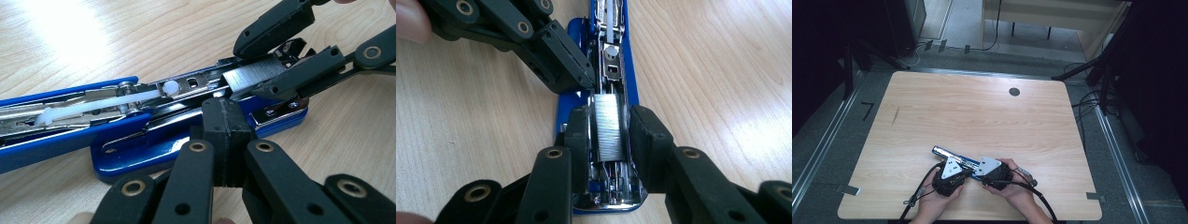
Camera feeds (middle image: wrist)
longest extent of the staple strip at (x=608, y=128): 3.0 centimeters.
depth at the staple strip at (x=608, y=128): 9.0 centimeters.
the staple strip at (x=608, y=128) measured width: 1.0 centimeters.
